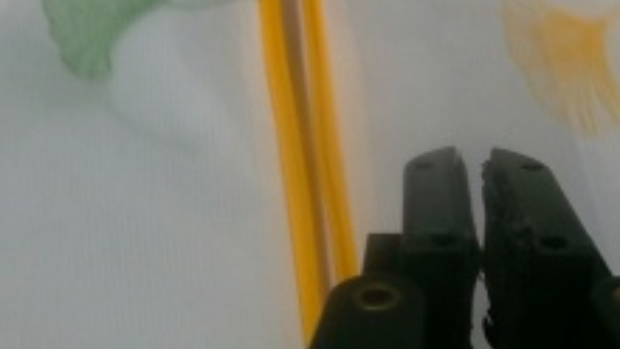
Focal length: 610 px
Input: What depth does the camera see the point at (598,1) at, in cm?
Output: ~17.9 cm
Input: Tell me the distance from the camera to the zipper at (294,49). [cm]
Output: ~17.9 cm
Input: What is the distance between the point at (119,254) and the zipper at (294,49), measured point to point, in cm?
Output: ~7.2 cm
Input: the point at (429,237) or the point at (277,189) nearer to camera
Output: the point at (429,237)
